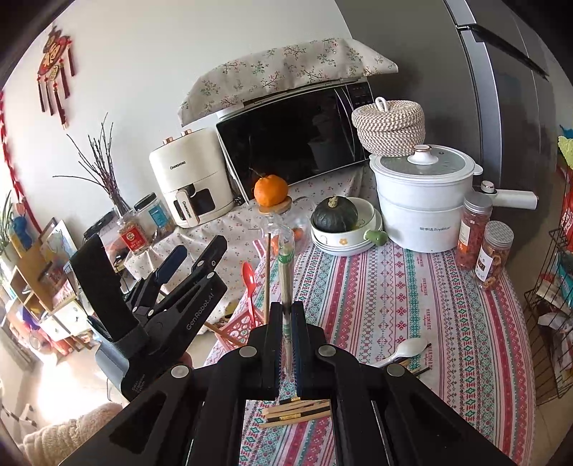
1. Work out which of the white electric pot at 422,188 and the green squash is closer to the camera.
The white electric pot
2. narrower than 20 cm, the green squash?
Yes
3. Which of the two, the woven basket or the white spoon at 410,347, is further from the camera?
The woven basket
